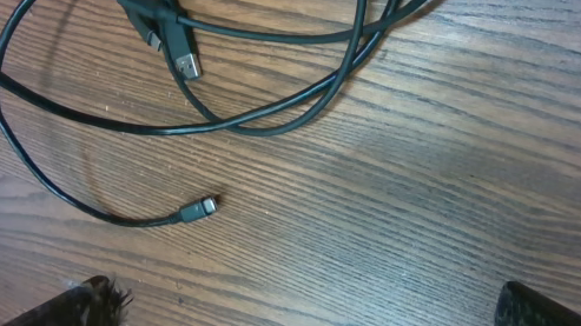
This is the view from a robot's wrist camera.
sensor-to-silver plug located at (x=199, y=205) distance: 23.0 centimeters.
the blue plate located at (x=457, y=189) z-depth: No blue plate in this image.
